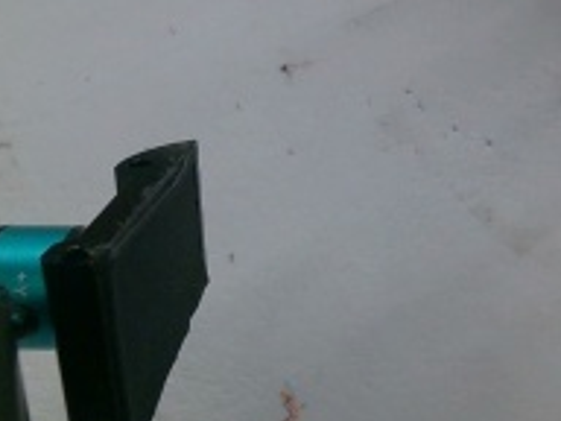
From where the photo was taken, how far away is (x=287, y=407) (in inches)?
7.44

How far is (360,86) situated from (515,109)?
0.063m

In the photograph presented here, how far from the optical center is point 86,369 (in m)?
0.078

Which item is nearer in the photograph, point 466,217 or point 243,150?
point 466,217

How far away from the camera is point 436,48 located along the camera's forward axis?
267 millimetres

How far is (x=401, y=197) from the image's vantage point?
22.6cm

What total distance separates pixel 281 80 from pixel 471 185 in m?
0.091

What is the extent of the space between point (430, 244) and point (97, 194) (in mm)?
121

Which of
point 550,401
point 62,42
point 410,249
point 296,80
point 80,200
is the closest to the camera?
point 550,401

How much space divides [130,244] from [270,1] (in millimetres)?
238

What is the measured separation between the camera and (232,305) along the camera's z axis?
208 mm

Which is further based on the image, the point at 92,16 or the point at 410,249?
the point at 92,16

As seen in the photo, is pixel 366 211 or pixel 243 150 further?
pixel 243 150

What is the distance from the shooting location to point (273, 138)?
0.246m

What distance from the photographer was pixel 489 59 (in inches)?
10.25

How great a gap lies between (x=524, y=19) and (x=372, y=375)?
0.179m

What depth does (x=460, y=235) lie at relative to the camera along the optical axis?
0.215 metres

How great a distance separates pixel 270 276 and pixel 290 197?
3.2cm

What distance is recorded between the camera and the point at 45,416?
0.194m

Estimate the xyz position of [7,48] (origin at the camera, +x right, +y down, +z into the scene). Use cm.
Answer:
(-12.1, -7.3, 28.8)

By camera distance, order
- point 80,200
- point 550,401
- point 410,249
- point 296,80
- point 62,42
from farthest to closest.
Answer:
point 62,42, point 296,80, point 80,200, point 410,249, point 550,401

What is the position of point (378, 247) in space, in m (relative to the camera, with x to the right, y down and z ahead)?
(0.034, 0.012, 0.215)

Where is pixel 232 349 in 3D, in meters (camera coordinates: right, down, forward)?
(-0.014, 0.042, 0.200)
